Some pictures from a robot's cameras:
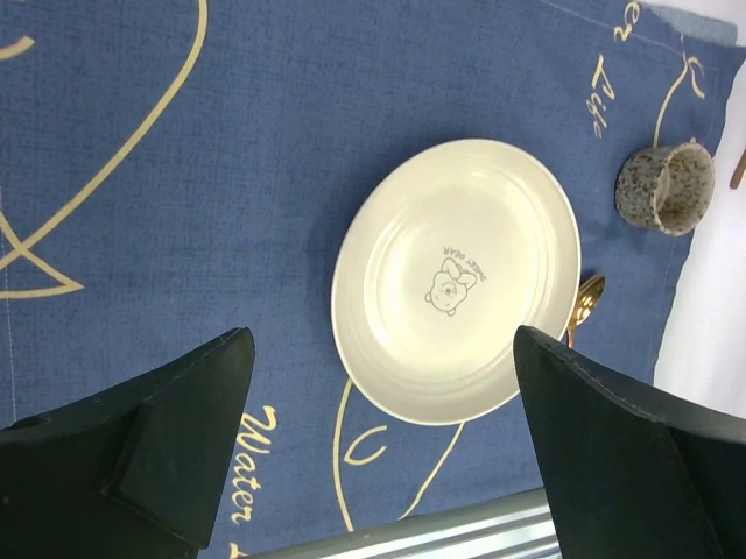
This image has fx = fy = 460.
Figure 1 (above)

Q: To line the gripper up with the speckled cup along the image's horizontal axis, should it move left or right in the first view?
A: right
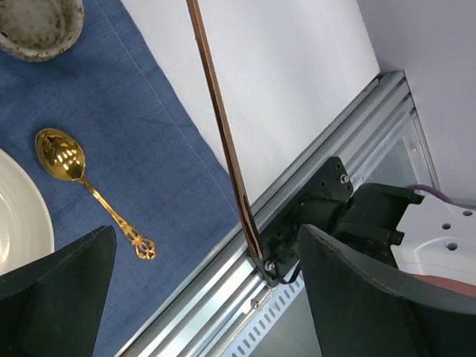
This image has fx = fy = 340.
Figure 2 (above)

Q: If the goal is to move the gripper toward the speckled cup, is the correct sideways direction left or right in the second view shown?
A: left
